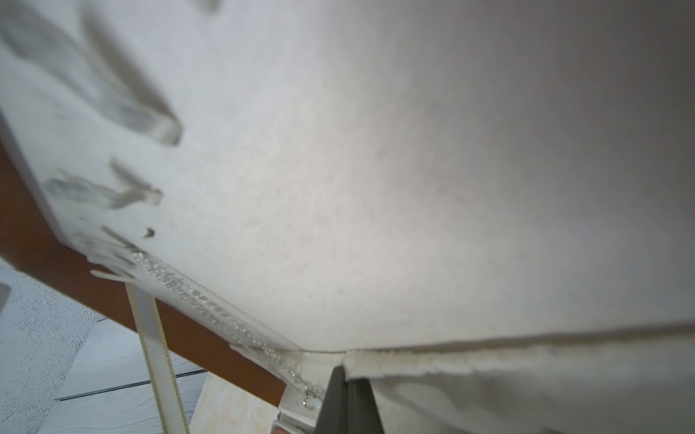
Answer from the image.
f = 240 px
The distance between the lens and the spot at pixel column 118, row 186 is 6.1 cm.
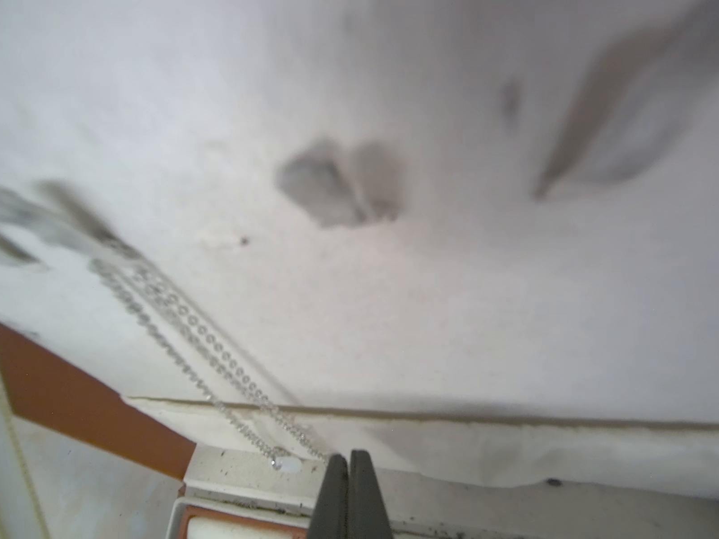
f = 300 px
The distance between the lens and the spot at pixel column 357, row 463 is 8.2 cm.
